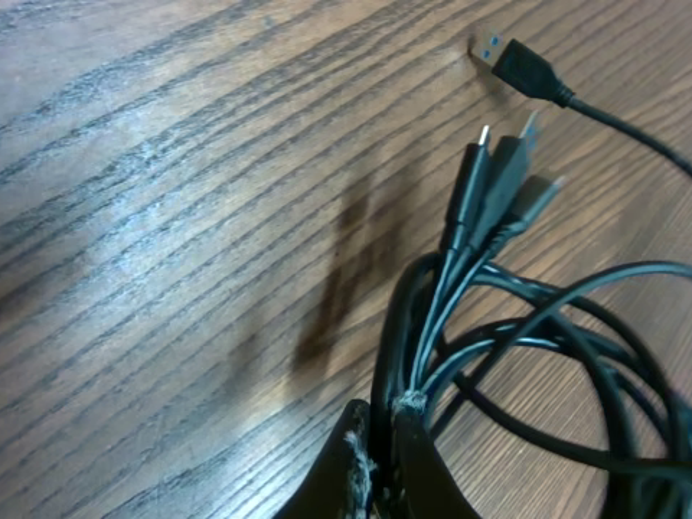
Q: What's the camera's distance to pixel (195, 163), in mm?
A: ~143 mm
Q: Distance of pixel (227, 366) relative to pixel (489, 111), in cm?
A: ~15.5 cm
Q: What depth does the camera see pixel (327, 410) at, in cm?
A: ~16.8 cm
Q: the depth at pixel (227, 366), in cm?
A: ~14.9 cm
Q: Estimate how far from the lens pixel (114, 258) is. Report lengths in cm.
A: ~13.2 cm
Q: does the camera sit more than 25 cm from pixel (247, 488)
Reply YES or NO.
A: NO
